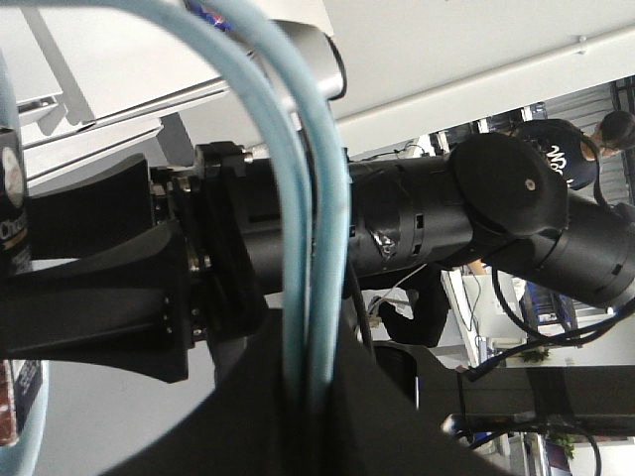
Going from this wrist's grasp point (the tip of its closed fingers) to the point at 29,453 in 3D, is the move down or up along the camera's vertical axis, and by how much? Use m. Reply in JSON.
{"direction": "down", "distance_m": 0.071}

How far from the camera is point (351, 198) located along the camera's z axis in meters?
0.227

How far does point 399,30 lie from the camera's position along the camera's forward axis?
1212 mm

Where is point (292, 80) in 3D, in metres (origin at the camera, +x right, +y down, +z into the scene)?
(-0.002, -0.023, 0.082)

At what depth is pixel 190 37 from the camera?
0.083 metres

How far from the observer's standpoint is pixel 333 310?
90mm

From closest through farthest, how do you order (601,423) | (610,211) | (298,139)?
(298,139) → (610,211) → (601,423)

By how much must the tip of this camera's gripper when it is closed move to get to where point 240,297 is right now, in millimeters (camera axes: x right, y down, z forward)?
(-23, -2, 51)

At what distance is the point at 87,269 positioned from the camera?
0.538 feet

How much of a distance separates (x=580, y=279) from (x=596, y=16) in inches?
43.19

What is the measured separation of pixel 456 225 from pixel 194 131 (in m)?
1.313

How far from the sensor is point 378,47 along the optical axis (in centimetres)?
124.2

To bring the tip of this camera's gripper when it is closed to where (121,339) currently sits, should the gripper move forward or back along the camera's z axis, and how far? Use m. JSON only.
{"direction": "forward", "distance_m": 0.053}

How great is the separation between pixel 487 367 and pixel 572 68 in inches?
39.39

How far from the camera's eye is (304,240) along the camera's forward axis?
0.088m

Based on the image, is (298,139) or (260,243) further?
(260,243)

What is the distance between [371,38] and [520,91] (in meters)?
0.390

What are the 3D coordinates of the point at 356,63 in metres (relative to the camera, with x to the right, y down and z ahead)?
(0.132, -0.398, 1.273)

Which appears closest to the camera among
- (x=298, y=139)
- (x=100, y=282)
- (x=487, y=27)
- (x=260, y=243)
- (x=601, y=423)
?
(x=298, y=139)

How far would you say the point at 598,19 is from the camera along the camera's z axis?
3.659ft

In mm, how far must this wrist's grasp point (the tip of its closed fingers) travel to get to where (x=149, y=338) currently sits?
80

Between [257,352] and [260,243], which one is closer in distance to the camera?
[257,352]

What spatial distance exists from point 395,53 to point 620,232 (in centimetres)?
105.7

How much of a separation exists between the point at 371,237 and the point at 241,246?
0.069 meters

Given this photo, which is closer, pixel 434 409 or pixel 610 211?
pixel 610 211

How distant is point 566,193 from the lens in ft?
0.876

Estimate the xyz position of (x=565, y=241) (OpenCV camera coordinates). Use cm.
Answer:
(13.8, 1.3, 26.2)
